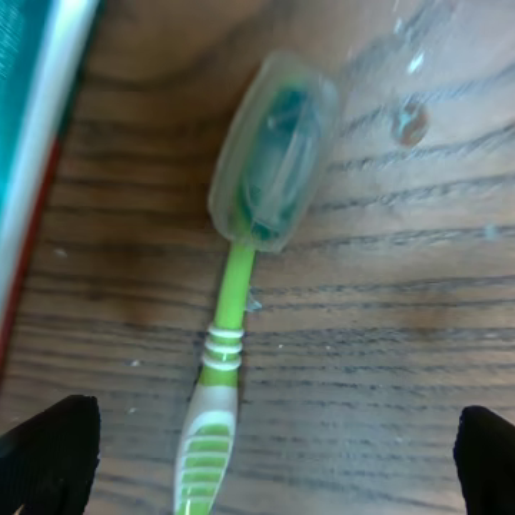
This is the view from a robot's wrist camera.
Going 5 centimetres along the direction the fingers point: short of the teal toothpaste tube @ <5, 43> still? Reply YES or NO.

NO

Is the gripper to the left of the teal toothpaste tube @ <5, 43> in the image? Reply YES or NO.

NO

